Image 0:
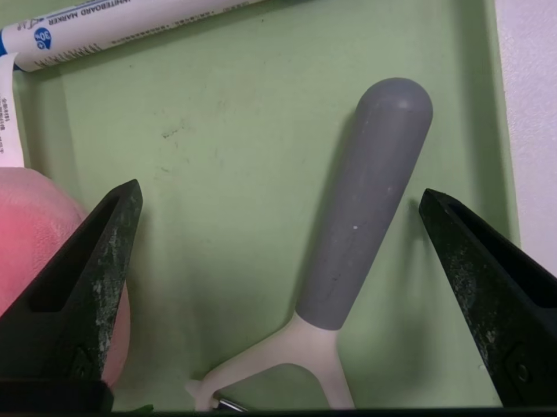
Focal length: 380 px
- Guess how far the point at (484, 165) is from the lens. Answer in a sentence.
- The image puts the point at (484, 165) at a depth of 0.133 metres.
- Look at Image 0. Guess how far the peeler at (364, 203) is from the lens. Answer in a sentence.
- The peeler at (364, 203) is at a depth of 0.120 metres.
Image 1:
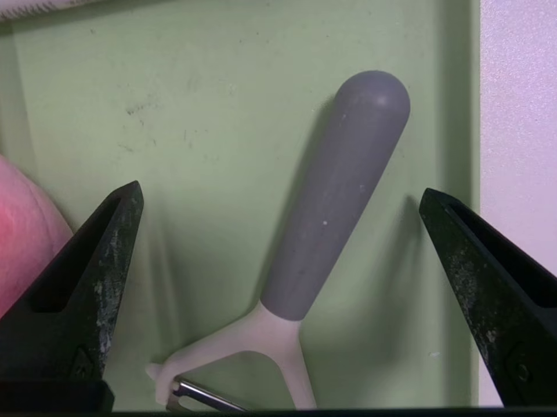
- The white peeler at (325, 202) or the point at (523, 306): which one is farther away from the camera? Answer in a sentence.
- Of the white peeler at (325, 202) and the point at (523, 306), the camera is farther from the white peeler at (325, 202).
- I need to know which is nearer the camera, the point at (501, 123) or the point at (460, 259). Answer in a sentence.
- Comparing how far the point at (501, 123) and the point at (460, 259) are from the camera, the nearer is the point at (460, 259).
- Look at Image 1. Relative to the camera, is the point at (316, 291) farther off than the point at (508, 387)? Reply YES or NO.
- YES
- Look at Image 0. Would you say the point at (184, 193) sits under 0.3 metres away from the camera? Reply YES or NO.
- YES
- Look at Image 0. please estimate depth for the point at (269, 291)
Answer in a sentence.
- In camera coordinates, the point at (269, 291) has a depth of 0.144 metres.
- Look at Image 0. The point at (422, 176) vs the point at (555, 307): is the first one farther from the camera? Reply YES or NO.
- YES
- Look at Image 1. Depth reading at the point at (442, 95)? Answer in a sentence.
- From the lens, the point at (442, 95) is about 0.131 metres away.
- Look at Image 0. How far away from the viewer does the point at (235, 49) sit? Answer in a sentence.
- The point at (235, 49) has a depth from the camera of 0.138 metres.
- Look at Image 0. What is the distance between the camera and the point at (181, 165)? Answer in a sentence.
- The z-distance from the camera to the point at (181, 165) is 0.143 metres.
